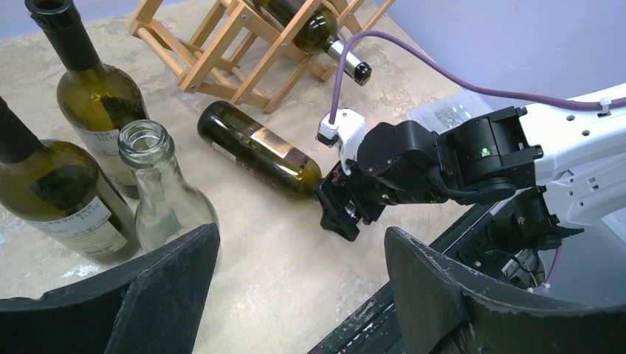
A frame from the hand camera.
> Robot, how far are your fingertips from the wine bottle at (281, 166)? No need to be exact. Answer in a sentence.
The Euclidean distance from the gripper fingertips to the wine bottle at (281, 166) is 13in.
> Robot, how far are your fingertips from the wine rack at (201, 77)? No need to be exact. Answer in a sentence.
The Euclidean distance from the gripper fingertips to the wine rack at (201, 77) is 13in.
